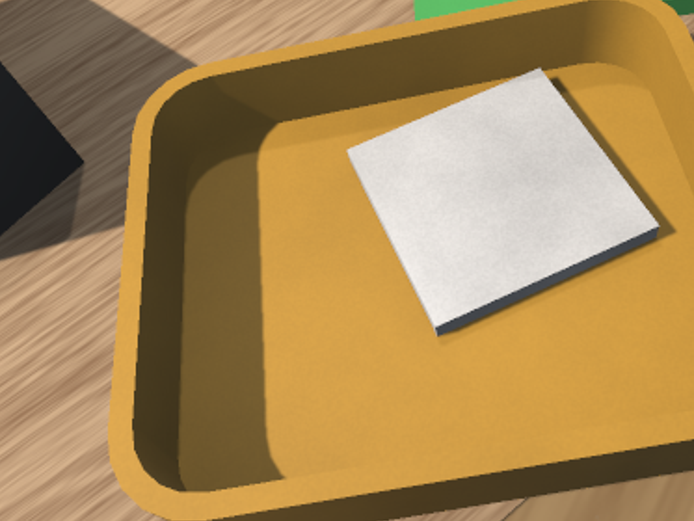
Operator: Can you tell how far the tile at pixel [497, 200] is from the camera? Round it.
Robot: Around 0.17 m.
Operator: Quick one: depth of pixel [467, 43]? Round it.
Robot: 0.18 m or so.
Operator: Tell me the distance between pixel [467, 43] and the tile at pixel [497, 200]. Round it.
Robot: My estimate is 0.04 m.
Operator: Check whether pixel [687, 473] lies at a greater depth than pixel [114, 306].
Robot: No
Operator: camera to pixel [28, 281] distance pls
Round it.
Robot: It's about 0.19 m away.
